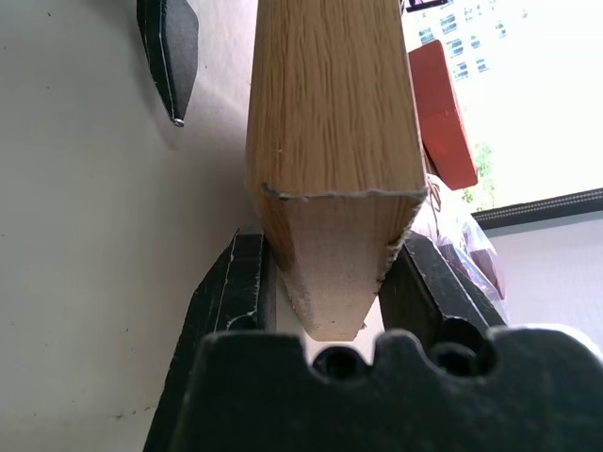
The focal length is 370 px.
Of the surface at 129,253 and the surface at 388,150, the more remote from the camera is the surface at 129,253.
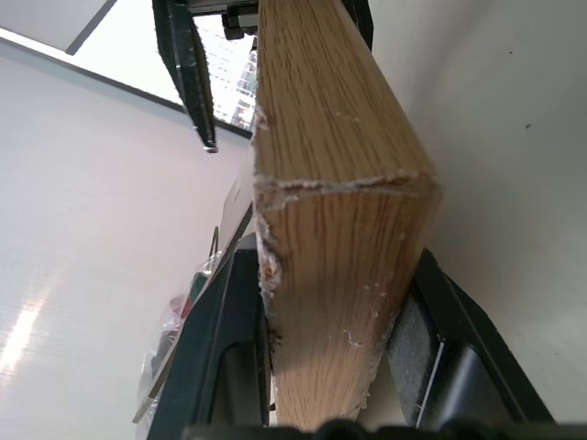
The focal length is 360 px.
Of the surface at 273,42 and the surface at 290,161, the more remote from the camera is the surface at 273,42.
